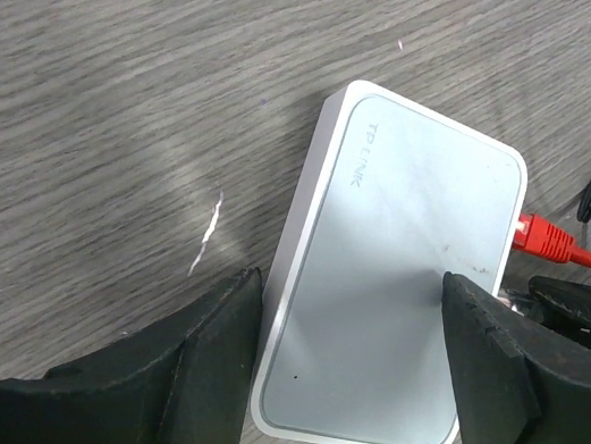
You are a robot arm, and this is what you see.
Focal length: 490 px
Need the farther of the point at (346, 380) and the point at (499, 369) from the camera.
point at (346, 380)
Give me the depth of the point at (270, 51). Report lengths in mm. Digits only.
152
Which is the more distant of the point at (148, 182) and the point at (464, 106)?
point at (464, 106)
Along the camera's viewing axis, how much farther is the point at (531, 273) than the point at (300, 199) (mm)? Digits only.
50
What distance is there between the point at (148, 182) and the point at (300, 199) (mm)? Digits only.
43
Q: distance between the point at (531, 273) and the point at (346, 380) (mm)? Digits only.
99
